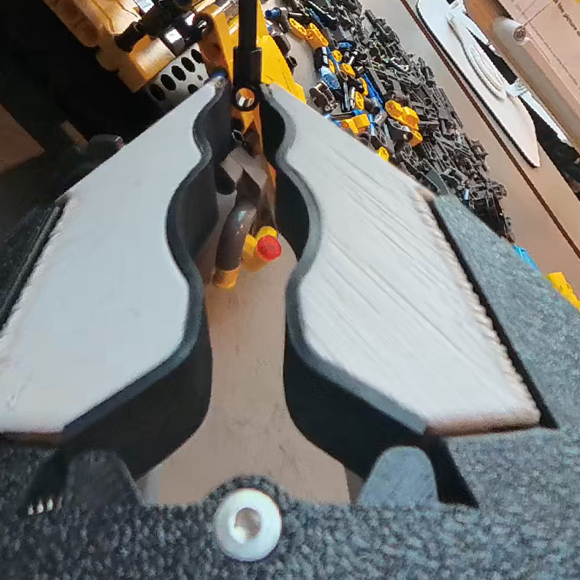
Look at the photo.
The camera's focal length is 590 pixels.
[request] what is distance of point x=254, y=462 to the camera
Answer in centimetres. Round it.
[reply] Looks like 19 centimetres.
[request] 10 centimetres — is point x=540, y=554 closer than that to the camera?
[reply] yes
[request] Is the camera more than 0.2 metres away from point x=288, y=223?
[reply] no
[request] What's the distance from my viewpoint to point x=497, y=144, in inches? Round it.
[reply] Looks like 23 inches.
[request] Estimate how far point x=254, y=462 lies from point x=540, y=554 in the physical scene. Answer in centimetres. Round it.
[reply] approx 14 centimetres
